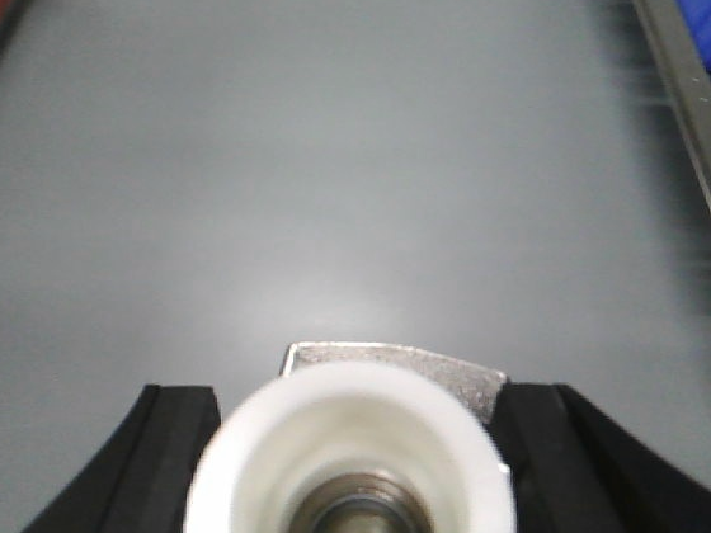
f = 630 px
**How far away does point 580,1 sit from the point where this was shot?**
Maybe 192 cm.

**Tell me the distance from the camera to point 37,397.**
Approximately 120 cm.

**Give me the depth of point 164,145.**
Roughly 156 cm from the viewpoint.

